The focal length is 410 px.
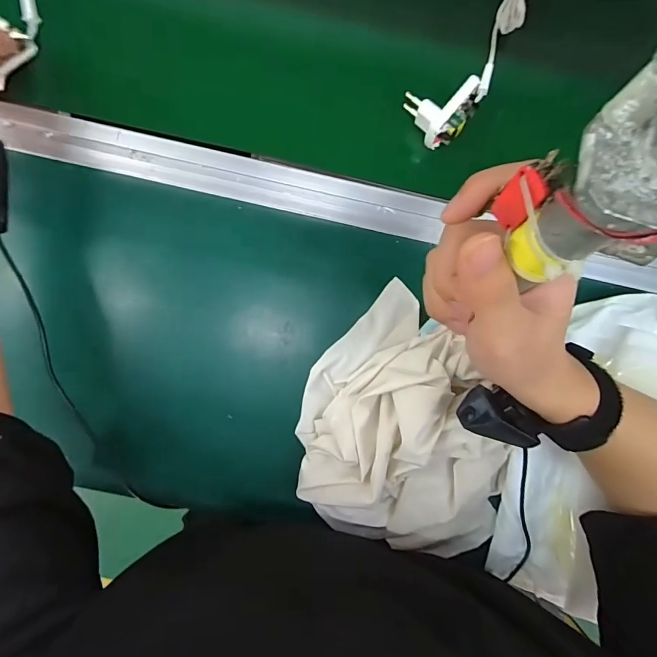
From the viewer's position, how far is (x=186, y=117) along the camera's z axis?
44.7 cm

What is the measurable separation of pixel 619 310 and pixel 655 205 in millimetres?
296

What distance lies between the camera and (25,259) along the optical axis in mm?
372

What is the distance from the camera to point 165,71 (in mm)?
422

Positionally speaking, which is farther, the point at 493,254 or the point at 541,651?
the point at 541,651

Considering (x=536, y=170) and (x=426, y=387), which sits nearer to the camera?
(x=536, y=170)

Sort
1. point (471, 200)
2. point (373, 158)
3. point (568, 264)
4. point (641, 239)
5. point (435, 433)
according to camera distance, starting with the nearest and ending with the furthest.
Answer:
point (641, 239)
point (568, 264)
point (471, 200)
point (435, 433)
point (373, 158)

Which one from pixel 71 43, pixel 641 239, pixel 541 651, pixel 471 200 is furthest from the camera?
pixel 71 43

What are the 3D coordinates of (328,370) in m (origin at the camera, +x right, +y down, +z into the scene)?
(0.000, 0.040, 0.391)

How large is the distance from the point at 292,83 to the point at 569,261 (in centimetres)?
41.9

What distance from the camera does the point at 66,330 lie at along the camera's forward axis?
1.342 feet

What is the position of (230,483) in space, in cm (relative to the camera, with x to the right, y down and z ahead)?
(-10.1, 16.0, 42.4)

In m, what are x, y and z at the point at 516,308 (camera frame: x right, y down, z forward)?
(0.088, -0.009, 0.191)

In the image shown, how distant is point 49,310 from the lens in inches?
15.57

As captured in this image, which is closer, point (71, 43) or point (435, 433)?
point (435, 433)

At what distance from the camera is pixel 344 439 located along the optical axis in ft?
1.138

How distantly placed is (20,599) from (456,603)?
0.273 metres

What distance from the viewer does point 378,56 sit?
449 millimetres

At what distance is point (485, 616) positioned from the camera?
28.2 centimetres

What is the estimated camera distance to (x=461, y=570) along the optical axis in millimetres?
343

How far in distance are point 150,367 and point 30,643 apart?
296 millimetres

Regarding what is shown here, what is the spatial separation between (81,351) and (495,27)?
0.517 meters

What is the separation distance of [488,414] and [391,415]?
8.8cm
